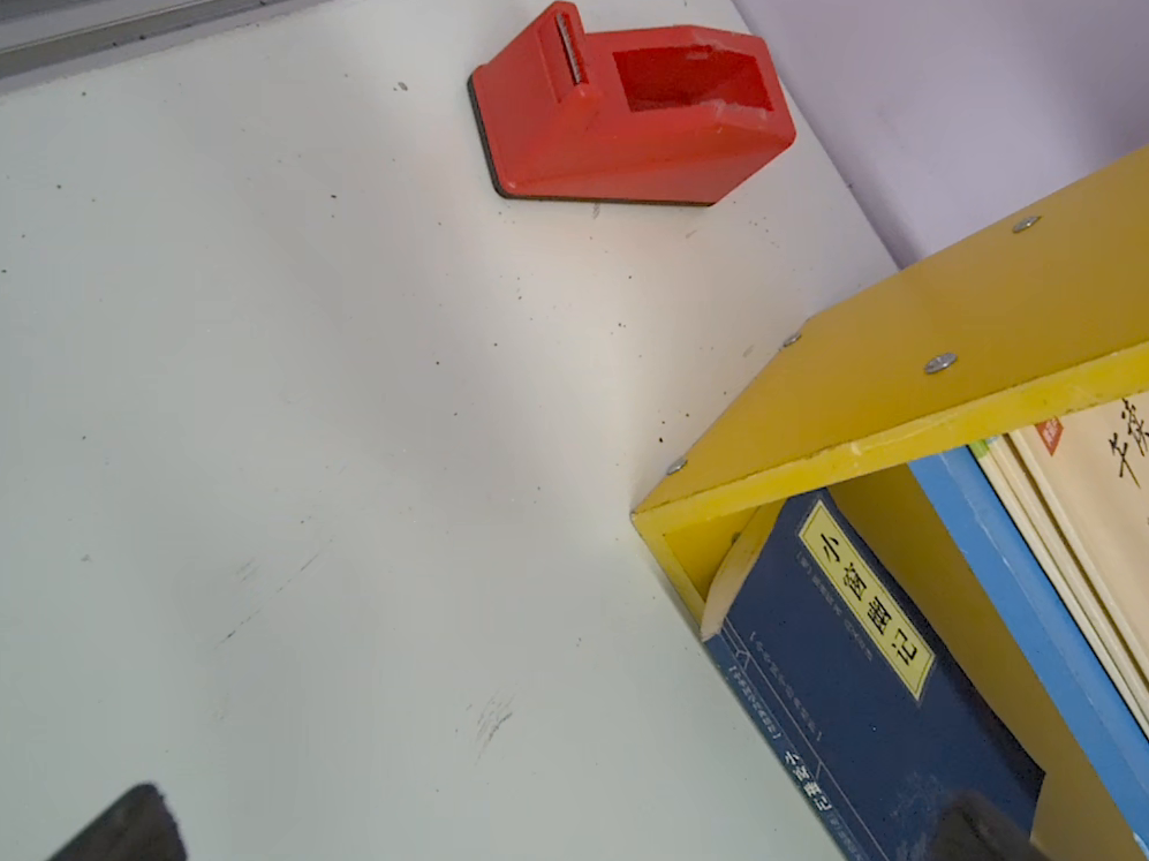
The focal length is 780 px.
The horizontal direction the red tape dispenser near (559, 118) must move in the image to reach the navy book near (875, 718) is right.
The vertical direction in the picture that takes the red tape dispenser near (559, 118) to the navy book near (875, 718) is down.
